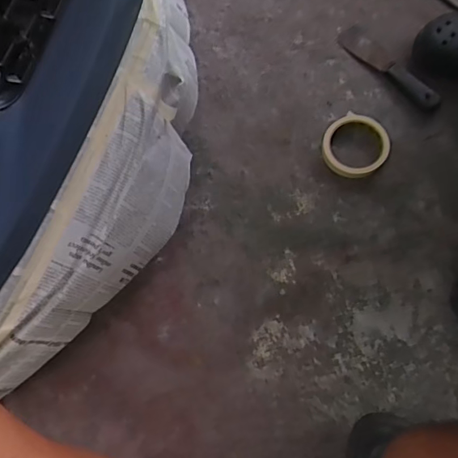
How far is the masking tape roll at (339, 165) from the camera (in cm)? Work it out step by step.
Opposite edges: (321, 144), (390, 144)
Actual span parallel to the image plane ≈ 10.6 cm
Apparent span = 390 - 321 = 69 px
Focal length ≈ 450 px
Depth = focal length · actual span / apparent span = 450 · 10.6 / 69 = 69.1 cm
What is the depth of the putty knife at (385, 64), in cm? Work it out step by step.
Opposite edges: (341, 31), (438, 104)
Actual span parallel to the image plane ≈ 19.5 cm
Apparent span = √((438 - 341)² + (104 - 31)²) = 121 px
Depth = focal length · actual span / apparent span = 450 · 19.5 / 121 = 72.5 cm
